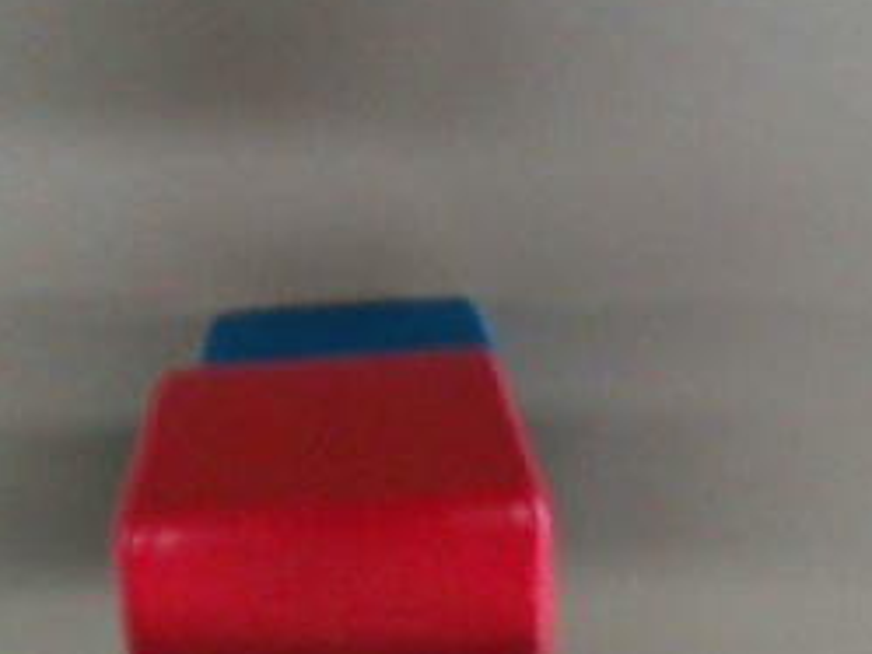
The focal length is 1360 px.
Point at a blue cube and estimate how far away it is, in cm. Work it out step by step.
Position in the image: (344, 327)
Opposite edges: (207, 338), (483, 323)
Apparent size = sqrt((483 - 207)^2 + (338 - 323)^2) = 276 px
Actual size: about 4.9 cm
Depth = focal length * actual size / apparent size = 1360 * 4.9 / 276 = 24.1 cm
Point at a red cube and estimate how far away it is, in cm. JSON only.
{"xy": [344, 610], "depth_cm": 15.6}
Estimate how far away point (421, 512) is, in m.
0.156
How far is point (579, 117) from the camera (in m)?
0.240
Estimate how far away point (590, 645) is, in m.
0.271
